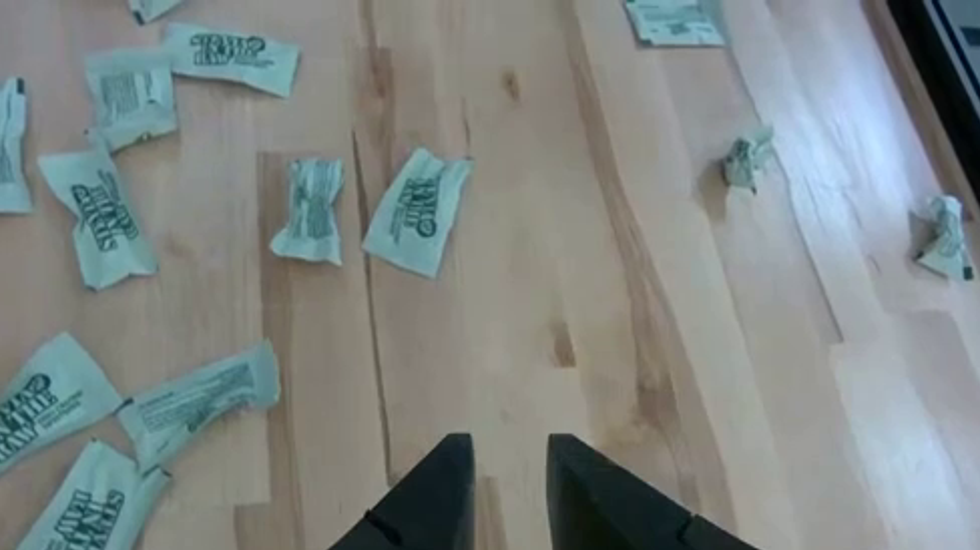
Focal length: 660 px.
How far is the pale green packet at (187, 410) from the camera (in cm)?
23.8
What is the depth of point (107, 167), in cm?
26.8
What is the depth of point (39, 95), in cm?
27.7
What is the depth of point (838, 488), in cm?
29.2
